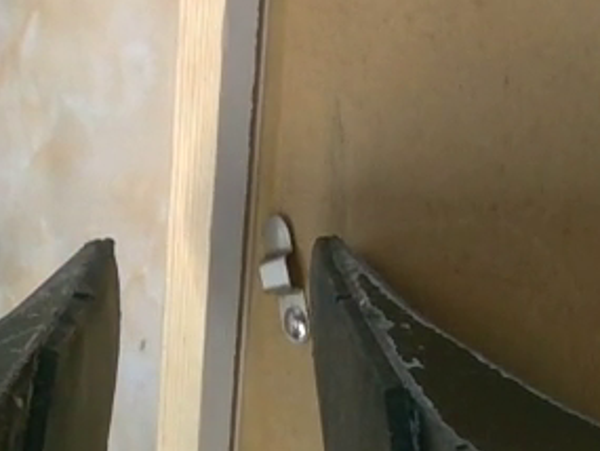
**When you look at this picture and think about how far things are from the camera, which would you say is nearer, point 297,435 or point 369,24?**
point 369,24

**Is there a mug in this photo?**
No, there is no mug in the photo.

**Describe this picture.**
Two dark gripper fingers reach in from the bottom of the view toward a wooden strip and a brown board with a small metal piece fixed to it.

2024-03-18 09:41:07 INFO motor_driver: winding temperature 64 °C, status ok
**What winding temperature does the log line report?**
The log line reports a winding temperature of 64 °C.

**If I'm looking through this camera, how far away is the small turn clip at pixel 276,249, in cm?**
about 16.5 cm

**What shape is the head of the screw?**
The screw's head is round.

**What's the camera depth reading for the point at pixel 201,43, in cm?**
about 16.1 cm

